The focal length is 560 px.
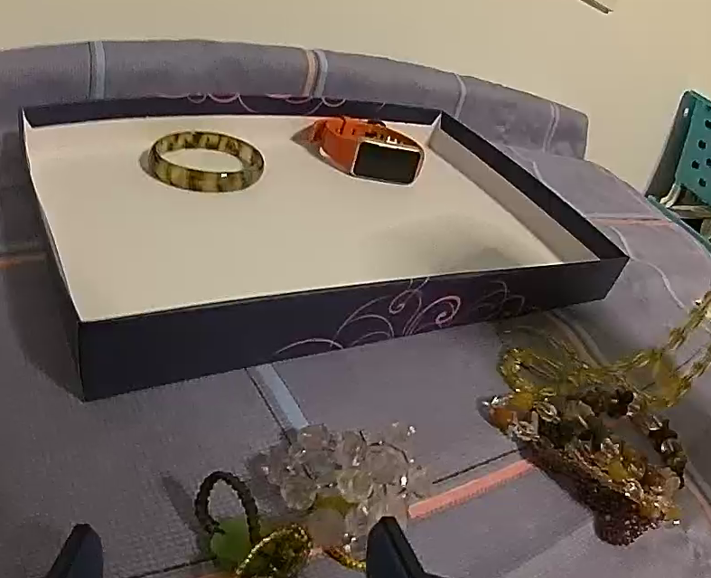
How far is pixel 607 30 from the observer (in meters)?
0.615

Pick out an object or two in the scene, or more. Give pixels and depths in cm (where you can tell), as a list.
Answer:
- yellow chain necklace [672, 350]
- mottled green bangle [207, 162]
- orange watch [369, 146]: 32.5 cm
- white floor [289, 232]: 26.0 cm

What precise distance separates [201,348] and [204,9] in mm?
309

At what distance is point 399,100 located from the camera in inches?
18.96

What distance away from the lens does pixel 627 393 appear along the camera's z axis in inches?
9.44

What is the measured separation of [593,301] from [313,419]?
21.1 centimetres

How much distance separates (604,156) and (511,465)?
72.6cm

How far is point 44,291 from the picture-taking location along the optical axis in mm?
183

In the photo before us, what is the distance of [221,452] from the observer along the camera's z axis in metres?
0.153

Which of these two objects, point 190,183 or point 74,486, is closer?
point 74,486

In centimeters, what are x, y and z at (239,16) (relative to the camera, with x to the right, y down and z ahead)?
(-7.6, -21.2, 38.4)

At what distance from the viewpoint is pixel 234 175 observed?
27.3 centimetres

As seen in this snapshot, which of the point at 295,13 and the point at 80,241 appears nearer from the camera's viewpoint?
the point at 80,241

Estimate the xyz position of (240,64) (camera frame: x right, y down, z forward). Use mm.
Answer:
(-77, -171, 387)

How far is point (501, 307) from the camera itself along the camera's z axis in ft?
0.830

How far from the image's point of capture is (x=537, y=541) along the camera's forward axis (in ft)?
0.535

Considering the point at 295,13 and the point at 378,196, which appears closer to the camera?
the point at 378,196

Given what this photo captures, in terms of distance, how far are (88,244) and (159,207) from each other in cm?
4.5
